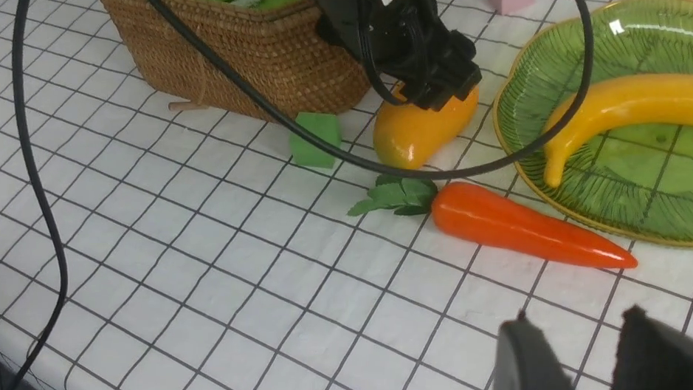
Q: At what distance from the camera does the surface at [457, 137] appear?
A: Around 590 mm.
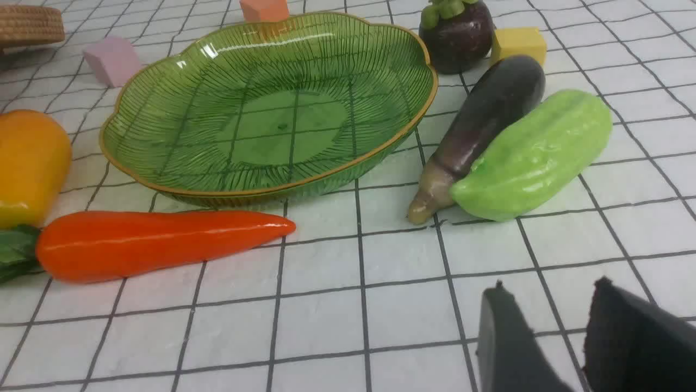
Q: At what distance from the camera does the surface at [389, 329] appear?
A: Around 254 mm.
